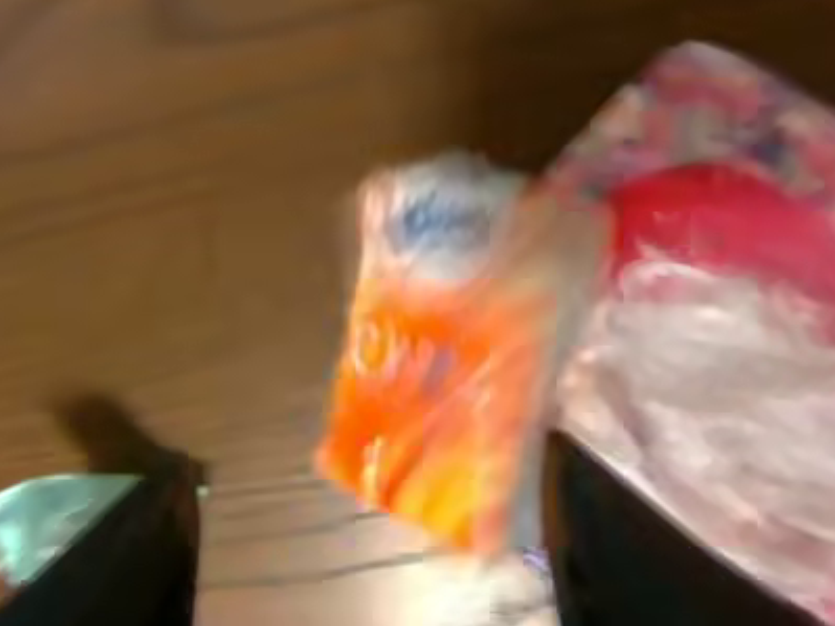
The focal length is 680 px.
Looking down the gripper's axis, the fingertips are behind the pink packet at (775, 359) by 3.8 centimeters.
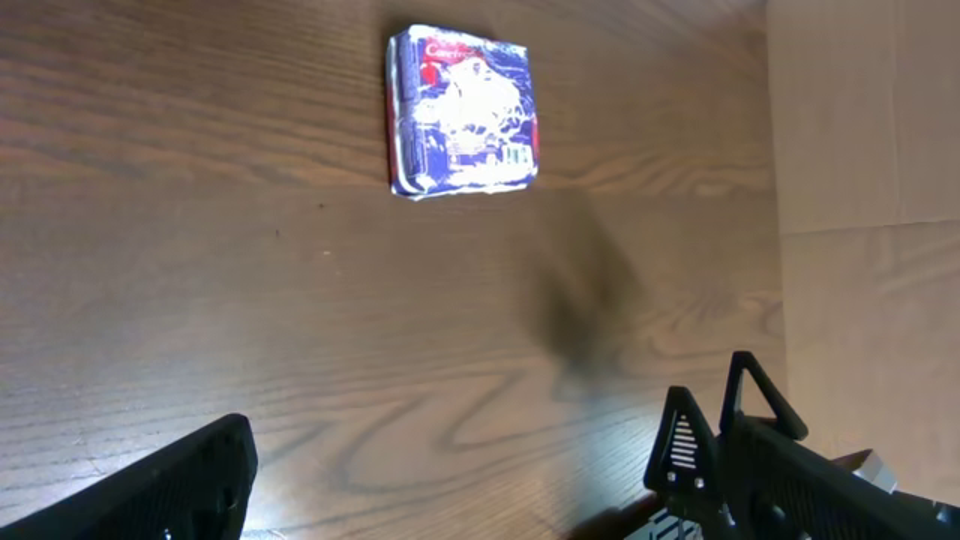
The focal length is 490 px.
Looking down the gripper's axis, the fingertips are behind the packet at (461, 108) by 31.4 centimeters.
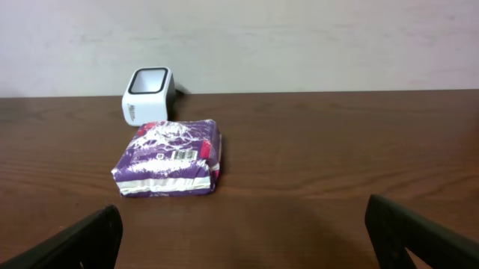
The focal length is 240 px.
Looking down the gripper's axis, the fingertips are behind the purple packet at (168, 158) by 19.2 centimeters.
